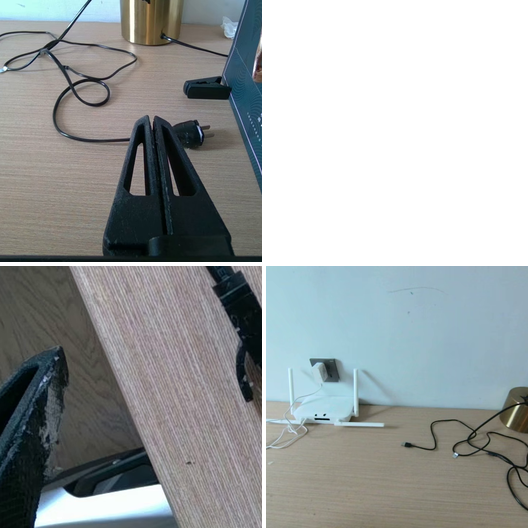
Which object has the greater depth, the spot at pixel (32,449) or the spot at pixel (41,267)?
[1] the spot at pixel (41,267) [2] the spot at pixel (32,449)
[1]

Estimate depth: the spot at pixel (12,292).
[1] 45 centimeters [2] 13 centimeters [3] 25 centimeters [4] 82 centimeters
[4]

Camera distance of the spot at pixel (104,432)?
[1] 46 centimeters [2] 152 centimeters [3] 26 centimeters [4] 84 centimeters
[4]

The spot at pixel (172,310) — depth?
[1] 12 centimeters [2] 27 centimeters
[1]

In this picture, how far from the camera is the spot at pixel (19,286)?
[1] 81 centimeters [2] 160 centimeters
[1]

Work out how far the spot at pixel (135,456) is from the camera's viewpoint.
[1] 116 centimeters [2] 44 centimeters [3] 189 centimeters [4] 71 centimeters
[4]

